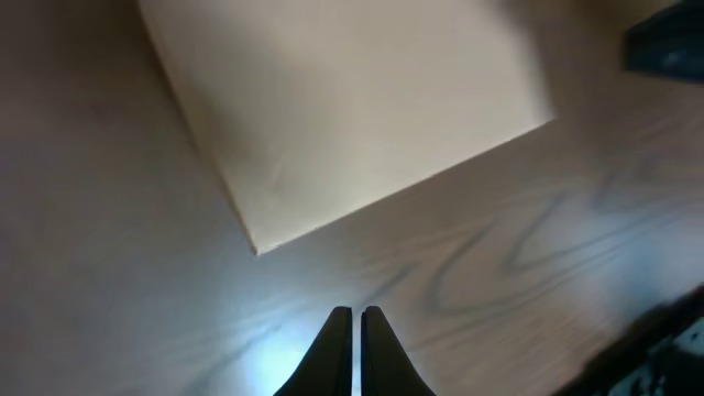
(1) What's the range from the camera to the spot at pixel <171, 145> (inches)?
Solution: I'd estimate 9.6 inches.
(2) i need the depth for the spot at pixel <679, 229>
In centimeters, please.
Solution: The depth is 46.0 centimeters.
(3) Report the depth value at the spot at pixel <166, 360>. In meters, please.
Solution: The camera is 0.242 meters from the spot at pixel <166, 360>.
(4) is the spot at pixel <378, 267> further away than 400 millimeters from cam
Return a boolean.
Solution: false
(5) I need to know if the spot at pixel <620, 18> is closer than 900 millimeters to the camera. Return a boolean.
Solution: true
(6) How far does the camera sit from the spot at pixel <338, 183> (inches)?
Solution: The depth is 7.1 inches.
